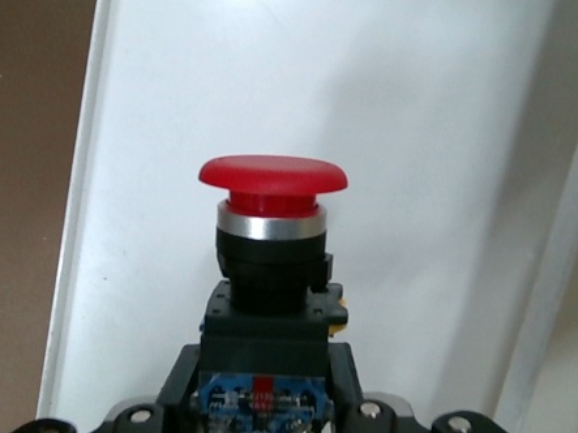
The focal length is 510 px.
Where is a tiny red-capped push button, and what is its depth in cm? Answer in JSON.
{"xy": [277, 187], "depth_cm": 12.5}
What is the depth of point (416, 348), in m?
0.215
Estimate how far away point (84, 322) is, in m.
0.210
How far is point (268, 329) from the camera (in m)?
0.127
